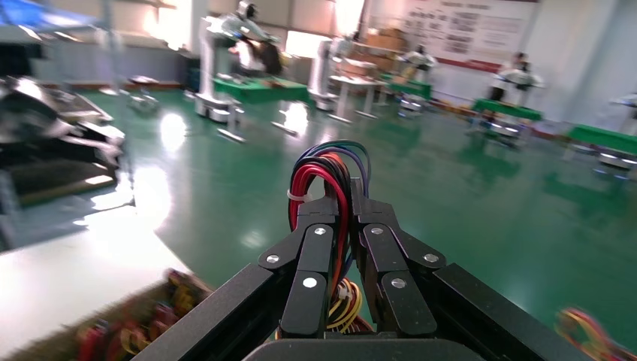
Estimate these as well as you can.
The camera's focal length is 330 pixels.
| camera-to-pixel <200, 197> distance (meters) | 2.62 |
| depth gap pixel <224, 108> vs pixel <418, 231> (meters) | 1.83 |
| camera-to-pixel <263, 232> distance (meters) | 2.28 |
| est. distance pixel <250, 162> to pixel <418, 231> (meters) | 1.80 |
